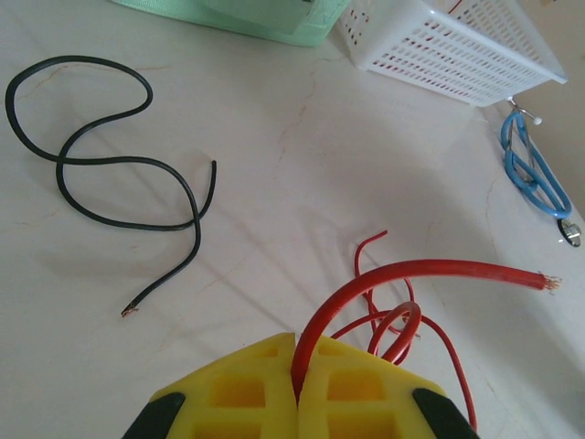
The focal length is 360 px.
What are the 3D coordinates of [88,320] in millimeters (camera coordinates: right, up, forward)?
(-98, -49, 171)

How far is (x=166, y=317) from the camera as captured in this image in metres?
0.19

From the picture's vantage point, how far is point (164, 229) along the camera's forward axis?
8.25 inches

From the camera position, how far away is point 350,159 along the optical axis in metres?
0.33

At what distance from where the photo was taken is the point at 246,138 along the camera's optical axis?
0.28 m

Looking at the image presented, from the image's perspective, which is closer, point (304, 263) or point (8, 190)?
point (8, 190)

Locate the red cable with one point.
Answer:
(430, 267)

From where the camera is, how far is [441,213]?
0.37 meters

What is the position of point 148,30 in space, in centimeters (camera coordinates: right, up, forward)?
(-11.2, 14.6, 27.6)

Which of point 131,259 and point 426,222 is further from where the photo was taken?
point 426,222

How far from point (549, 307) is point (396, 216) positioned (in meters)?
0.23

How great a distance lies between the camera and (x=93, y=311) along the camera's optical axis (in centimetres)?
17.4

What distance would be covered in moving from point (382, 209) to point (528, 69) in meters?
0.30

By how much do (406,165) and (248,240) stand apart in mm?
217

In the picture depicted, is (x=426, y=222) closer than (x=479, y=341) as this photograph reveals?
No

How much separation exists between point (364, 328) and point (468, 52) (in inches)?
12.90

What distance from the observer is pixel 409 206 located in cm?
34.8

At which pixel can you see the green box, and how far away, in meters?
(265, 16), 0.301 meters

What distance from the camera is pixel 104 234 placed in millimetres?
193
